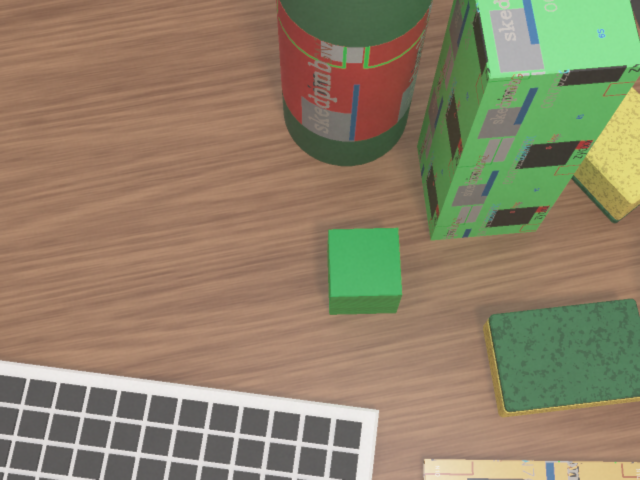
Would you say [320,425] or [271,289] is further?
[271,289]

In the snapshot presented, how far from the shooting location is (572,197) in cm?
63.2

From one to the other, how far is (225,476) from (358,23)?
27.5 cm

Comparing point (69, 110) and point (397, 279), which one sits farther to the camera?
point (69, 110)

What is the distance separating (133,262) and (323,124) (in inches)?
6.15

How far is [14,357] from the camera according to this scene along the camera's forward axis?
0.592 m

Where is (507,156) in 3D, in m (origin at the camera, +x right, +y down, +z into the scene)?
(0.101, -0.045, 0.499)

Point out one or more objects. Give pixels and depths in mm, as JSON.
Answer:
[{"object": "block", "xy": [364, 271], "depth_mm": 568}]

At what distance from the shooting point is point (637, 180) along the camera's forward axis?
0.594 meters

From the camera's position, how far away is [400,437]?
1.895ft

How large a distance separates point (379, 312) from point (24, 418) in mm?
230

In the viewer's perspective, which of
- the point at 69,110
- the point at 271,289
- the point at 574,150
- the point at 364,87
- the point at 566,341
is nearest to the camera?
the point at 574,150

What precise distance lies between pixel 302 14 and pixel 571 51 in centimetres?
14.2

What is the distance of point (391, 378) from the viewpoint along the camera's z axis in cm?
59.0

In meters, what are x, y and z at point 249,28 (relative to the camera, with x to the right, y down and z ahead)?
(-0.051, -0.154, 0.674)

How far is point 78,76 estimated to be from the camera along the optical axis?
0.660m

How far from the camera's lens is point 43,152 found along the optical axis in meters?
0.640

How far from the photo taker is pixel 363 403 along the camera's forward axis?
1.917 feet
